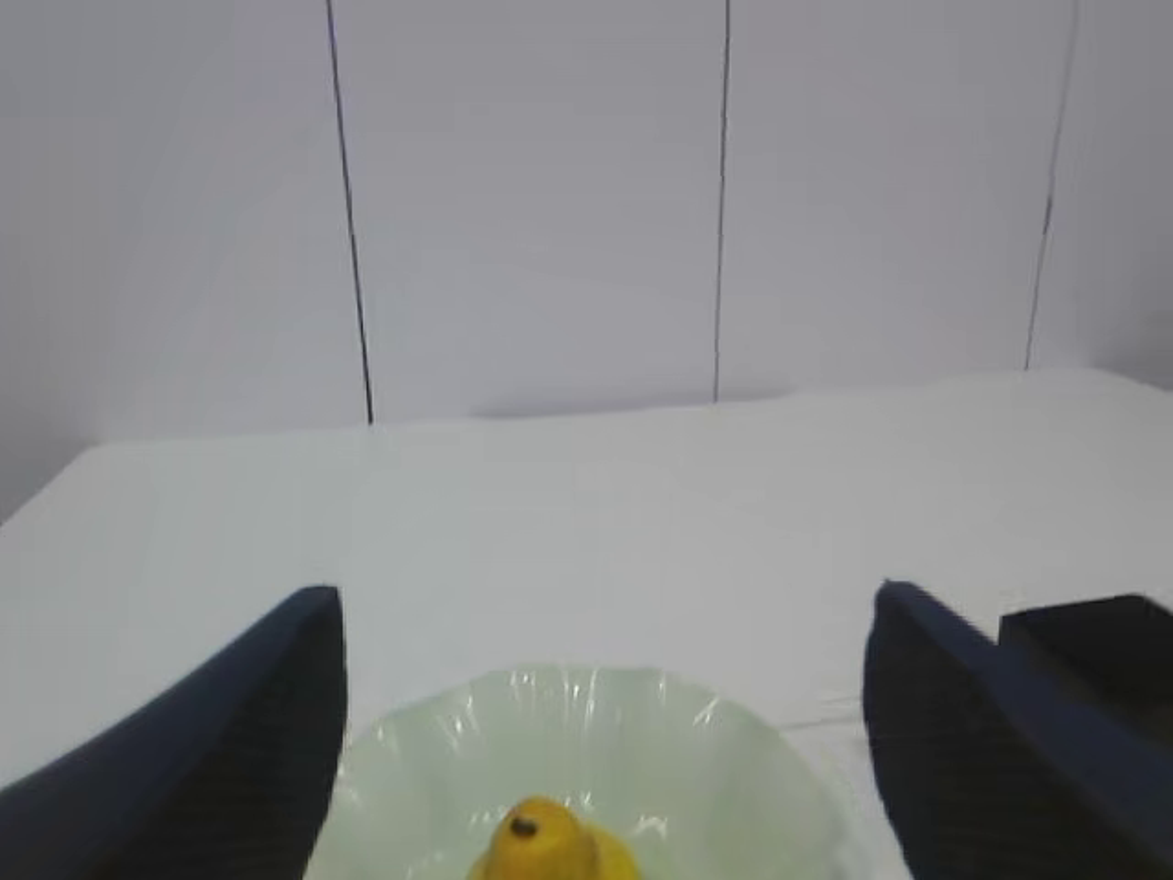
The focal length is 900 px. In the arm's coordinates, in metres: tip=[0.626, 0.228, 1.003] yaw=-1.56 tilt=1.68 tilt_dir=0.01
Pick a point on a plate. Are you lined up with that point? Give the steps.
Plate: at (732, 750)
Where the gripper would land, going straight down: below the image
Error right in the image ≈ 0.063 m
Error up in the image ≈ 0.247 m
Image right, in the arm's axes = (cos(yaw), sin(yaw)) = (cos(-1.56), sin(-1.56)) = (0.011, -1.000)
Image up, in the arm's axes = (-sin(yaw), cos(yaw)) = (1.000, 0.011)
Move = error right * image right + error up * image up = 0.063 * (0.011, -1.000) + 0.247 * (1.000, 0.011) = (0.248, -0.060) m
New position = tip + move = (0.626, 0.228) + (0.248, -0.060) = (0.874, 0.168) m
Length of the move = sqrt(0.248^2 + (-0.060)^2) = 0.255 m
Lined up (within 0.02 m)? 0.255 >= 0.02, so no
